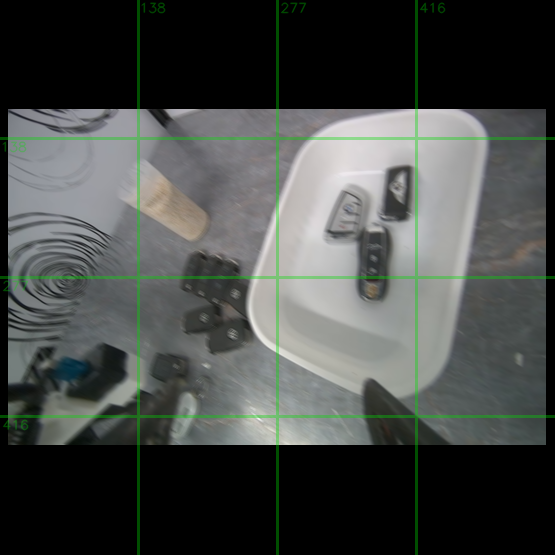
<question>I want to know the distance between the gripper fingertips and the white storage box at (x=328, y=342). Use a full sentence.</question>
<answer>Distance from the claw tips to the white storage box at (x=328, y=342) is estimated at 13.3 cm.</answer>
